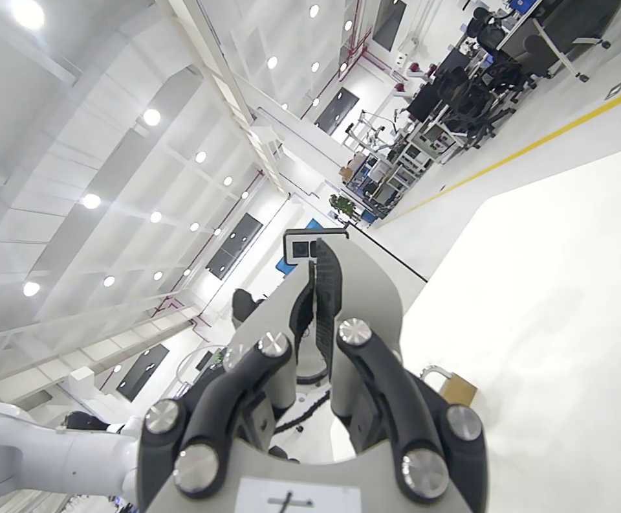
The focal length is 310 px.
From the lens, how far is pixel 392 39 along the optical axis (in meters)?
6.09

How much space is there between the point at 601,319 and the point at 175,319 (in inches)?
267.25

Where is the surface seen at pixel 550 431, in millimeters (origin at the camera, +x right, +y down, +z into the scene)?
(191, 138, 235)

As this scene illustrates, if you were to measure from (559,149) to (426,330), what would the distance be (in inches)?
95.68

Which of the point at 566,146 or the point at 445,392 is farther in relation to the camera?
the point at 566,146

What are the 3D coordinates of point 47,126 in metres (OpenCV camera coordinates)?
(-2.373, -1.182, 2.669)

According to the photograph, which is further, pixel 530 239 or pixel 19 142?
pixel 19 142

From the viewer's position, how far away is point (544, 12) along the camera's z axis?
2.49 metres

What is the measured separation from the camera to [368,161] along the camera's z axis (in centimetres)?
590.1

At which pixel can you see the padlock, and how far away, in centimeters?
[458,392], 33.6 centimeters

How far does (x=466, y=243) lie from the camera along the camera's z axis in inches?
24.01

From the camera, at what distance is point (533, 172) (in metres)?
2.30

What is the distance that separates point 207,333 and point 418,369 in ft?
20.89

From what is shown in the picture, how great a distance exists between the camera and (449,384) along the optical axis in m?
0.34

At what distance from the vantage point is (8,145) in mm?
2526

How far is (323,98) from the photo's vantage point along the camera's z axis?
629.1 centimetres

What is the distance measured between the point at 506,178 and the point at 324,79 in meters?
4.71

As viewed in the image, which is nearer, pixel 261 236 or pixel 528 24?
pixel 528 24
